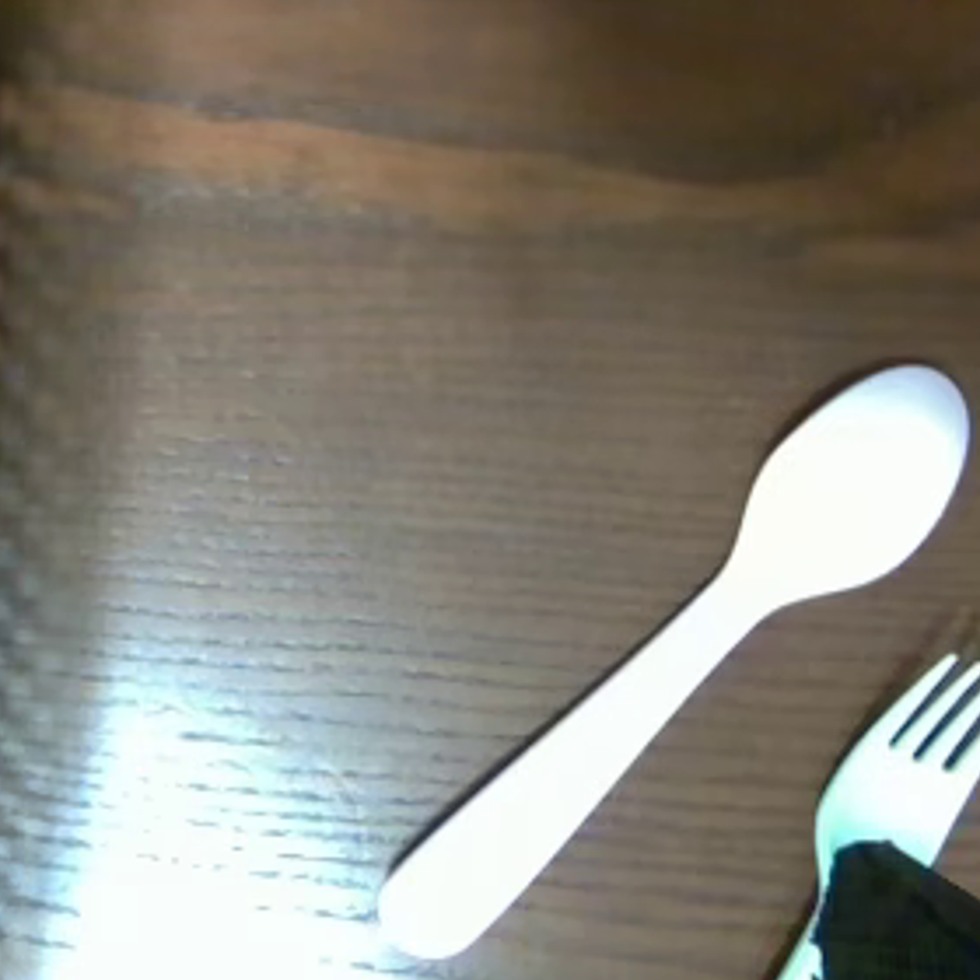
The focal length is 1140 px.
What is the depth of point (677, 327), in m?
0.229
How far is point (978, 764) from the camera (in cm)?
23.0
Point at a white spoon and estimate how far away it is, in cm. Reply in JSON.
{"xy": [855, 488], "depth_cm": 22.6}
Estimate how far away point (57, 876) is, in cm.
25.0
